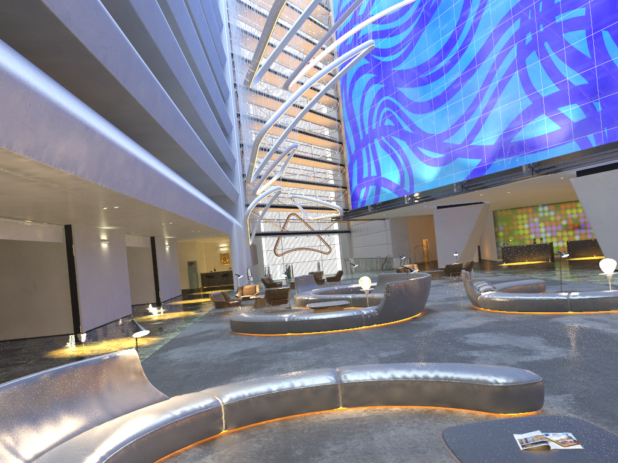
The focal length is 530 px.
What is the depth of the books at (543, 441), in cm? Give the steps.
Edges: (516, 440), (576, 439)
Actual size ~ 42.0 cm
Apparent size = sqrt((576 - 516)**2 + (440 - 439)**2) = 60 px
Distance from the camera = focal length * actual size / apparent size = 530 * 42.0 / 60 = 371.0 cm
